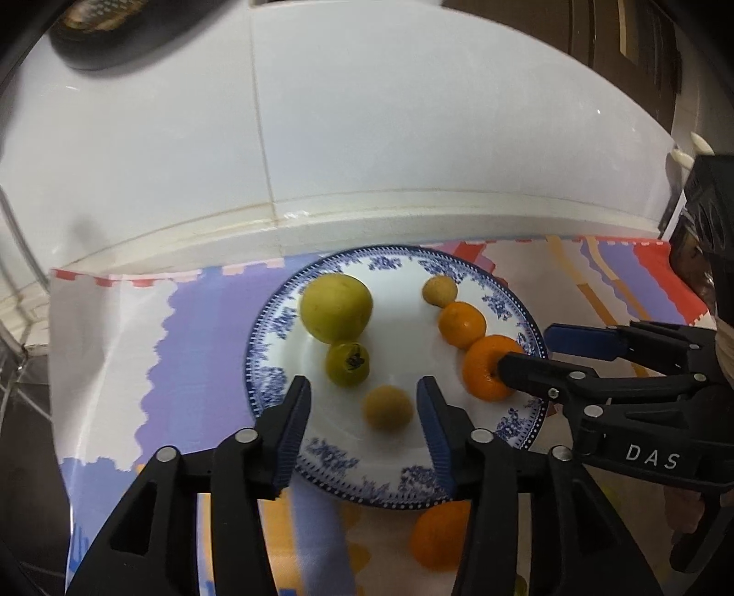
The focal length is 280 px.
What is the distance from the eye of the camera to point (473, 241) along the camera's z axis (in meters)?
0.277

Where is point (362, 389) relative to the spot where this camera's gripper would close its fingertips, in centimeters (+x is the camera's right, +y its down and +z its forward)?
(0.0, 1.5, 4.5)

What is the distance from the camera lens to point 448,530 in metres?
0.090

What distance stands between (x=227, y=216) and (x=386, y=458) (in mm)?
239

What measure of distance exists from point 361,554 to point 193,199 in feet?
0.973

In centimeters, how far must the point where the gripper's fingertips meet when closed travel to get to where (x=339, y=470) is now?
5.2

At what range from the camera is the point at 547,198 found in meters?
0.270

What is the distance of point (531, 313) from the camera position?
0.223 m

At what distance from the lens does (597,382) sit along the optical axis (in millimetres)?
79

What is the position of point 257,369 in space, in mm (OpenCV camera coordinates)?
(-70, 38, 174)

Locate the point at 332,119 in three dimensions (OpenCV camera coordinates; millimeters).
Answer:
(-25, -154, 187)

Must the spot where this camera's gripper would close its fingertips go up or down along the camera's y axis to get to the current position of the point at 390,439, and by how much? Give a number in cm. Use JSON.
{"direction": "down", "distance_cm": 3.9}

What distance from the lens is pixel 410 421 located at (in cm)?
16.0

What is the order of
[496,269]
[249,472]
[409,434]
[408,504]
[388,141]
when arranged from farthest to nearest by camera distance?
[496,269]
[388,141]
[409,434]
[408,504]
[249,472]

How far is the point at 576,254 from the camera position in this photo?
0.284 m

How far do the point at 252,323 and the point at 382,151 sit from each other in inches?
7.18

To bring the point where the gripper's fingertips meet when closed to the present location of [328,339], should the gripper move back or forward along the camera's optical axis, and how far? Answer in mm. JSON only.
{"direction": "forward", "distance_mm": 48}

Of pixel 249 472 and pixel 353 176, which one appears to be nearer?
pixel 249 472

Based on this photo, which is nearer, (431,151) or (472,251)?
(431,151)

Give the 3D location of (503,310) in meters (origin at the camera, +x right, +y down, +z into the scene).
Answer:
(0.114, -0.001, 0.211)

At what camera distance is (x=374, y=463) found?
139 millimetres

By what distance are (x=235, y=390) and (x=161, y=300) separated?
0.142 meters

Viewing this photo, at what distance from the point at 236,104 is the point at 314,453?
252 millimetres

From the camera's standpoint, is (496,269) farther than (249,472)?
Yes

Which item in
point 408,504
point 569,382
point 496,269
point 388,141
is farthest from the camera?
point 496,269

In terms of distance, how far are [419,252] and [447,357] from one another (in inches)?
4.34

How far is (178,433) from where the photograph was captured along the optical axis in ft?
0.491
